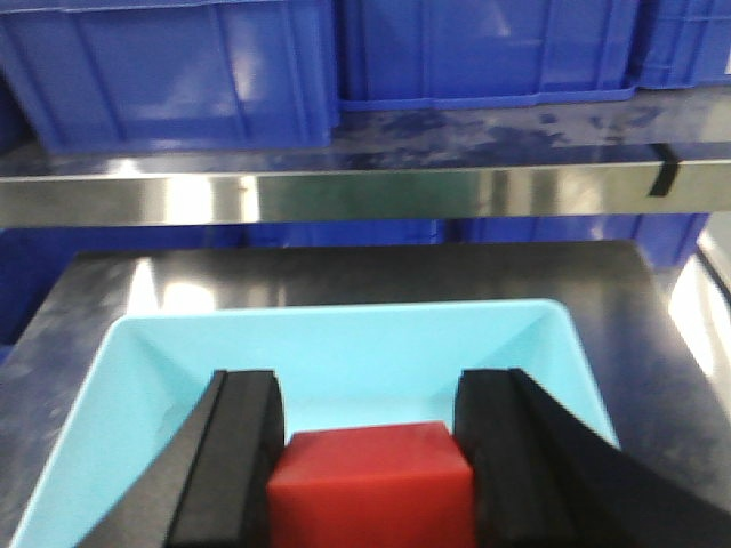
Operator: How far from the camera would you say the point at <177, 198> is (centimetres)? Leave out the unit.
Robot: 56.2
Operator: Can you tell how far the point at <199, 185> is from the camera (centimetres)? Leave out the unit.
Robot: 55.4
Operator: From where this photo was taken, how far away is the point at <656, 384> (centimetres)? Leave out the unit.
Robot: 46.8
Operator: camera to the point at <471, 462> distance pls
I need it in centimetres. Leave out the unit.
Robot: 9.5
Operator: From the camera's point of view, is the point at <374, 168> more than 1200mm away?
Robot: no
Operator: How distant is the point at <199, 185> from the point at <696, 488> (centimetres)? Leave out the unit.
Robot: 48.4
